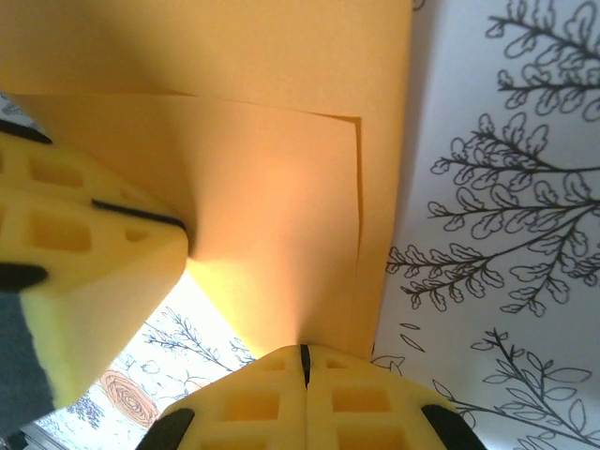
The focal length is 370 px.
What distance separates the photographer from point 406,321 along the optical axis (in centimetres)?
7.5

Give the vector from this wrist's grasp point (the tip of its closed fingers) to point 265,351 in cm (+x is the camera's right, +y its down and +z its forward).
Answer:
(-1.1, -0.2, 0.5)

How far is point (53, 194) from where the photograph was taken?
70 mm

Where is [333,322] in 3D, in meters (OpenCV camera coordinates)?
(0.007, 0.022, 0.082)

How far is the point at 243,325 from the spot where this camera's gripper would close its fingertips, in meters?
0.020

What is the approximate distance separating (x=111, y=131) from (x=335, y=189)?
0.180ft

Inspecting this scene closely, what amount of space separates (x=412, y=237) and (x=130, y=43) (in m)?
0.066

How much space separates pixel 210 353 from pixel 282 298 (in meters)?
0.044

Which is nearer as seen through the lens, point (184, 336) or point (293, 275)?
point (293, 275)

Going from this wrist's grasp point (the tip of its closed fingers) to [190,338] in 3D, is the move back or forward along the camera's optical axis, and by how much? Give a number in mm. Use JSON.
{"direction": "forward", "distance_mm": 22}

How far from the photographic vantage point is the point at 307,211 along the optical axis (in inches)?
2.81

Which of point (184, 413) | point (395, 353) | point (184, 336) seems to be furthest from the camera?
point (184, 336)

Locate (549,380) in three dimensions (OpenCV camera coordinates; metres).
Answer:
(0.046, 0.029, 0.067)

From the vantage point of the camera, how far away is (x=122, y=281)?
0.068 m

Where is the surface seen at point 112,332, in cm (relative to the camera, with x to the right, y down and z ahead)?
(-3.8, 2.1, 7.2)

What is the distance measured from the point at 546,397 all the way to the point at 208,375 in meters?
0.095

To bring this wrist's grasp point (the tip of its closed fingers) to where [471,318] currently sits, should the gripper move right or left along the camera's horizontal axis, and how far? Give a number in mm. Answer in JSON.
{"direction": "right", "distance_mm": 30}

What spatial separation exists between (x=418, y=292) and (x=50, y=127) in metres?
0.097

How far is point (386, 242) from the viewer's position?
0.069 meters

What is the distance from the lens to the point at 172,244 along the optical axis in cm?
8.2

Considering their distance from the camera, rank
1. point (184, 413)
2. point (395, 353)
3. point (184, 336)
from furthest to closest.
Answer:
point (184, 336) > point (395, 353) > point (184, 413)

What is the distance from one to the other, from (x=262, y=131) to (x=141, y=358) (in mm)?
111

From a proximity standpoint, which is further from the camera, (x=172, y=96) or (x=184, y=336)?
(x=184, y=336)

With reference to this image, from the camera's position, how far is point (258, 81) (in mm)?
63

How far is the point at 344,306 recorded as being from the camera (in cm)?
7.9

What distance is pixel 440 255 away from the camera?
66 millimetres

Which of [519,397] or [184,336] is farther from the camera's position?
[184,336]
